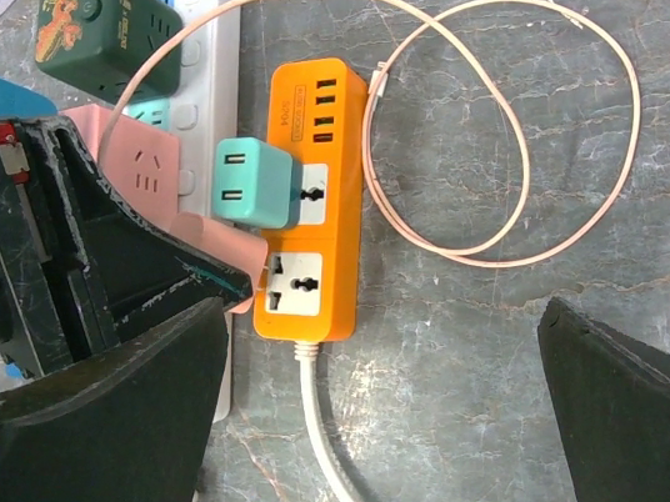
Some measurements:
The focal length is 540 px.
### In this picture, how far from the camera is point [420, 452]?
A. 7.5 inches B. 26.4 inches C. 11.4 inches D. 17.4 inches
C. 11.4 inches

### How far away does point [644, 461] sit from the point where this was shot?
A. 2.2 inches B. 3.3 inches
B. 3.3 inches

### Next, the distance between point [641, 231] and point [644, 461].
A. 8.0 inches B. 4.1 inches
A. 8.0 inches

### What depth would a depth sensor at the camera report for point [521, 486]?
A. 6.8 inches B. 16.1 inches C. 10.5 inches D. 24.8 inches
C. 10.5 inches

